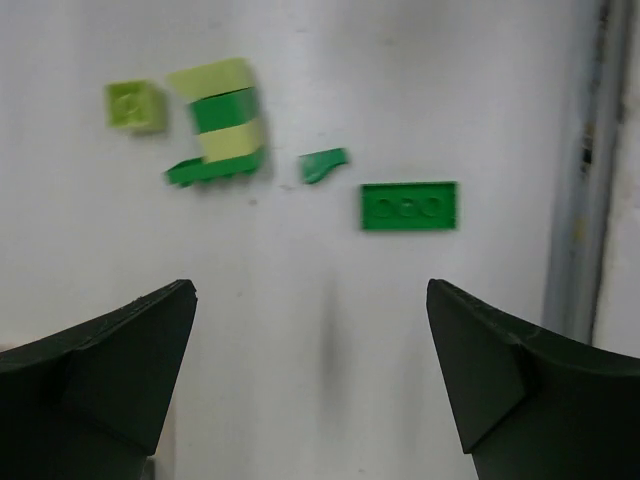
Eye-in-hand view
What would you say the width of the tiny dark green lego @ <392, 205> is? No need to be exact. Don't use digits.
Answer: Three centimetres.
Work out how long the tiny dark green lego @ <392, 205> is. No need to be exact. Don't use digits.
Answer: Six centimetres.
